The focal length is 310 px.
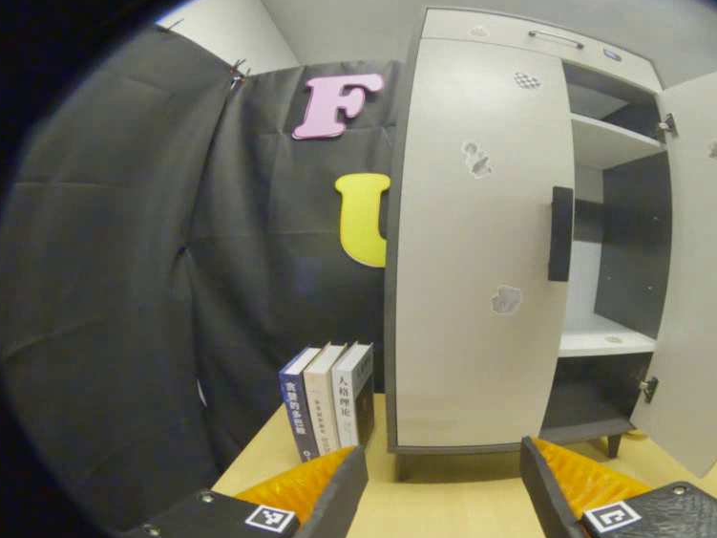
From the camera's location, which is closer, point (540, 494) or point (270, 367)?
point (540, 494)

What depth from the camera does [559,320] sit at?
368 mm

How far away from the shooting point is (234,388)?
3.054ft

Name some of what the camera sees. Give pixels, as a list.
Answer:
- wooden table (425, 533)

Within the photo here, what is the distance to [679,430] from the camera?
8.29 inches

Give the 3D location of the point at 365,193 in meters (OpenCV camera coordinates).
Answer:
(0.012, -0.268, 0.938)

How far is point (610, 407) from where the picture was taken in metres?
0.41

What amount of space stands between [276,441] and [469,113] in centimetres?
85.1

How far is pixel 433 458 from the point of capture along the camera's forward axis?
51.7cm

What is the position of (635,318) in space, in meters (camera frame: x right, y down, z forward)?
(0.570, 0.107, 0.435)

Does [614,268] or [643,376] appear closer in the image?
[643,376]

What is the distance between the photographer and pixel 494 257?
38.7 centimetres

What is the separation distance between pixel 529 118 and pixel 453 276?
12.28 inches

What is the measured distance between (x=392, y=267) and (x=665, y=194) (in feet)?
1.80

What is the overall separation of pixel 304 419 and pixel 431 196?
0.48m

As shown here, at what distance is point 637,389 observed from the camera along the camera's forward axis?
36.5 centimetres

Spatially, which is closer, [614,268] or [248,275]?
[614,268]

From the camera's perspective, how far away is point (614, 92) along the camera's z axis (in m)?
0.37
